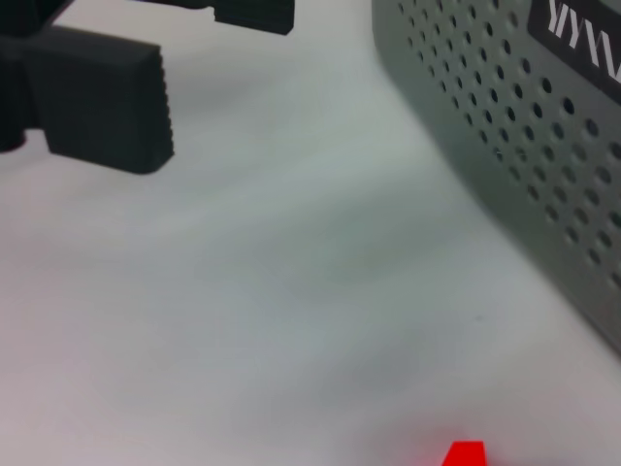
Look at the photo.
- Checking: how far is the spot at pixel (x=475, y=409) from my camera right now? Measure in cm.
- 21.5 cm
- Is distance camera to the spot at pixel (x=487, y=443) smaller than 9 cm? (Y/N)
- N
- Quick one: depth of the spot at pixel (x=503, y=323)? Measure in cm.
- 23.2 cm
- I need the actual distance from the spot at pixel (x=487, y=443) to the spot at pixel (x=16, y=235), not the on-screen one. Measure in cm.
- 22.0 cm
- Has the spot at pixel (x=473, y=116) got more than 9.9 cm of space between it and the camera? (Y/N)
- Y
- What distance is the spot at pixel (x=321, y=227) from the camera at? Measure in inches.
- 10.4 in
